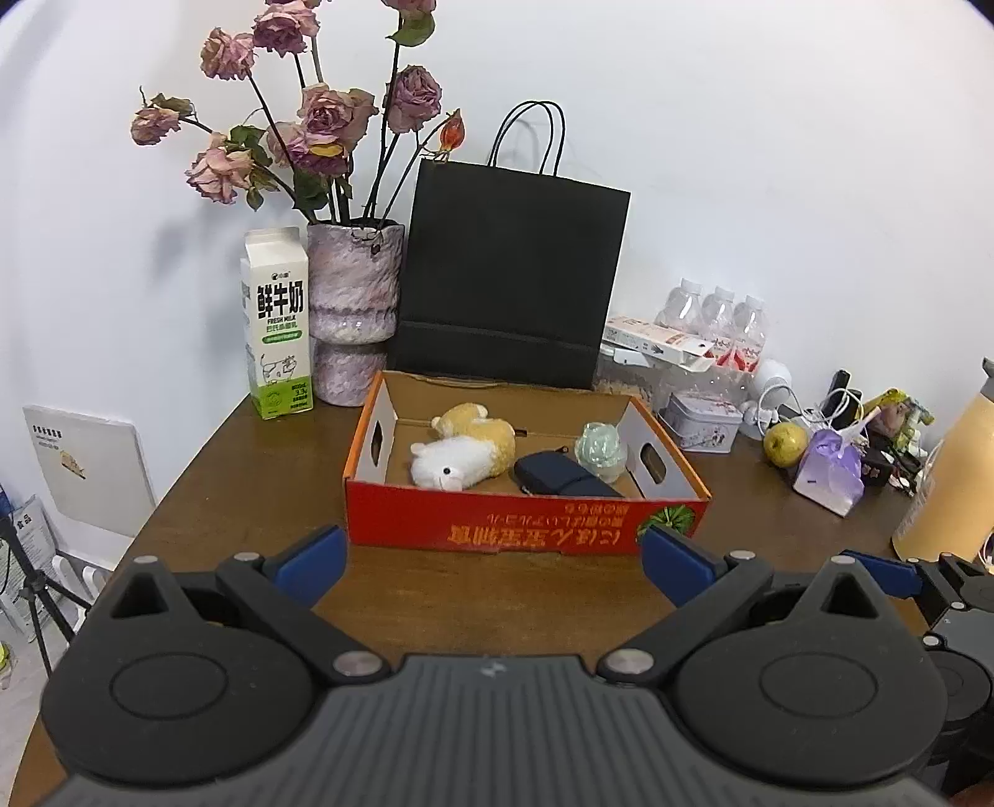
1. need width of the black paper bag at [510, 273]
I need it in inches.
10.0 inches
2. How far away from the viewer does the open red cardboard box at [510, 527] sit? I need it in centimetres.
38.4 centimetres
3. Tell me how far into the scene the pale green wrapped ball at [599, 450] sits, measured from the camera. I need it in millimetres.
502 millimetres
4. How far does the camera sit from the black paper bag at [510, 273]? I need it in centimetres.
53.6 centimetres
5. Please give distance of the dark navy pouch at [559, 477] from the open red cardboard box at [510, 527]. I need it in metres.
0.108 metres
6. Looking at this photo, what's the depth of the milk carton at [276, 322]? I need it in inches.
19.6 inches
